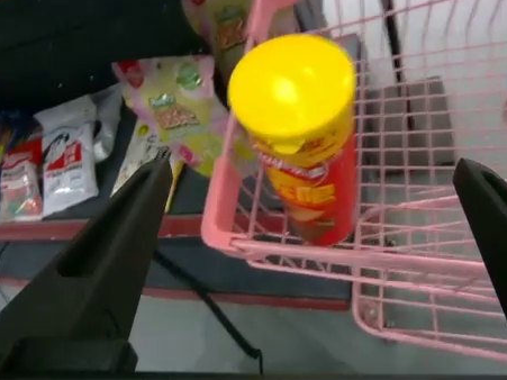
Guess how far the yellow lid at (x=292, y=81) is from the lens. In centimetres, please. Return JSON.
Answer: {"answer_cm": 21.3}
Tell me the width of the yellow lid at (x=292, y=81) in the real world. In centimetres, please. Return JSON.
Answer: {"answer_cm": 7.5}
